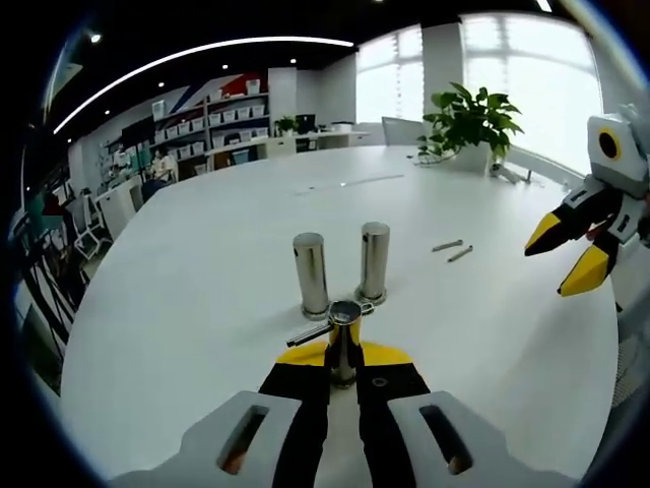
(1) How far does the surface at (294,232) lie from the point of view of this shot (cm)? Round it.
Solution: 27 cm
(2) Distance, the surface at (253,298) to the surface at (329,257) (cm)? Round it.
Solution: 9 cm
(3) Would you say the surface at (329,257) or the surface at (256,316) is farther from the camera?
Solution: the surface at (329,257)
